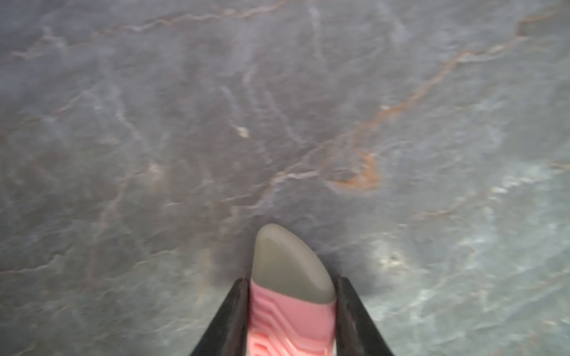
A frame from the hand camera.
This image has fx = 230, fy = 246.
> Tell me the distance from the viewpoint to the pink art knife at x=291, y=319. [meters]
0.085 m.
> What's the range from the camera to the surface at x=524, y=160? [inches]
3.3 in.
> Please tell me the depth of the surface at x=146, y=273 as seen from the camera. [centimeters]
10.2 cm.
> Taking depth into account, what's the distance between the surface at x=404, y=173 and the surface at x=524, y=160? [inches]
1.7 in.
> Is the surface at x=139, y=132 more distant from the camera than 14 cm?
No.
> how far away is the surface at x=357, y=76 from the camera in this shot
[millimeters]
79 mm.
